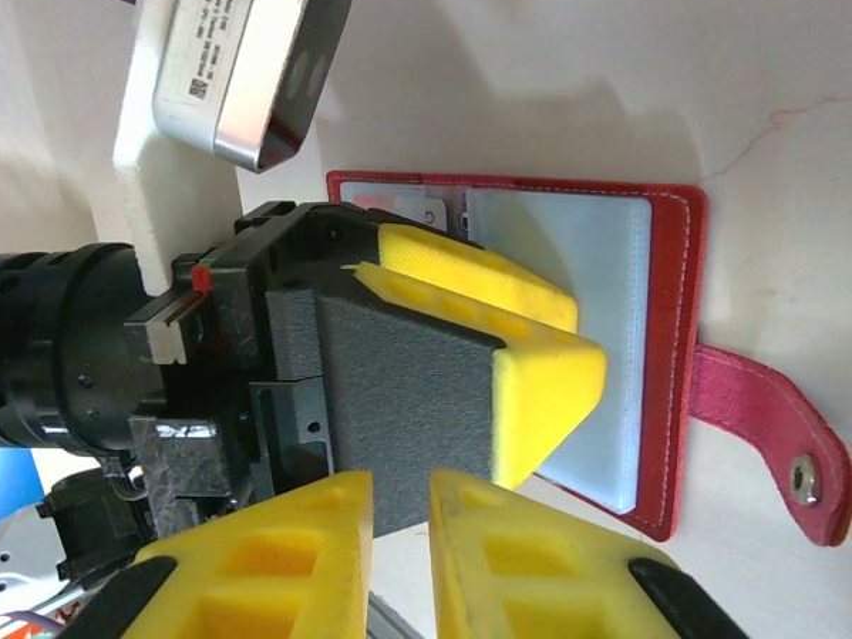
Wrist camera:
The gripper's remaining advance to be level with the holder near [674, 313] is two inches.
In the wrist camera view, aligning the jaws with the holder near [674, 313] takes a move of three inches to the right and zero inches up.
